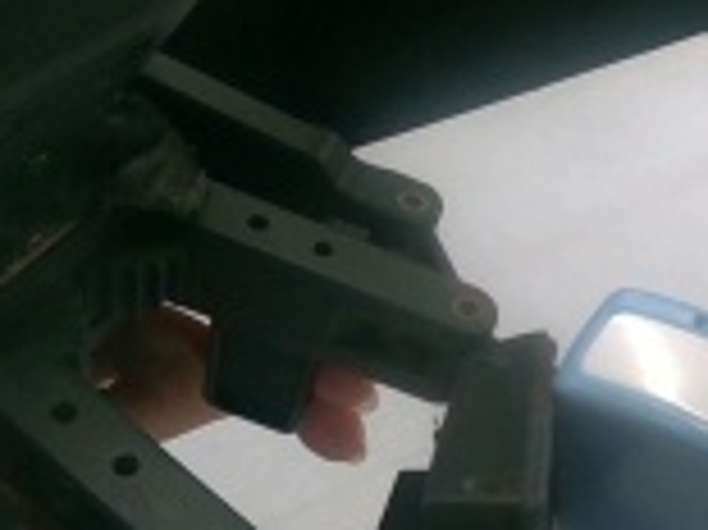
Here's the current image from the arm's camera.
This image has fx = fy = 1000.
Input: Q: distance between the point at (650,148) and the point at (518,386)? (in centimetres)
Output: 40.4 cm.
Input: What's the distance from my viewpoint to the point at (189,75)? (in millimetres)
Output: 173 mm.
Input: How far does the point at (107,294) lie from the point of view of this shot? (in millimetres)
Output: 157 mm.
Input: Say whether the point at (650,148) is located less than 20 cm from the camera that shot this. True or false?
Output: False.
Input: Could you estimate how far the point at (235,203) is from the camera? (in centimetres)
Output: 16.0 cm.
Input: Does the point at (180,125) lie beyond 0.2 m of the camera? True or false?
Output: False.
